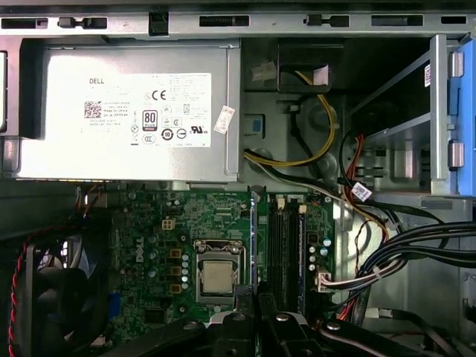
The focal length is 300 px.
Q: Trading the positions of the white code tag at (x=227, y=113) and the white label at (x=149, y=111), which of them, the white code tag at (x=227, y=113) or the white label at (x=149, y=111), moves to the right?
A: the white label
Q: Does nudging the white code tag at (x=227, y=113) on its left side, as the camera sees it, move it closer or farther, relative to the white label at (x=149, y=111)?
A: farther
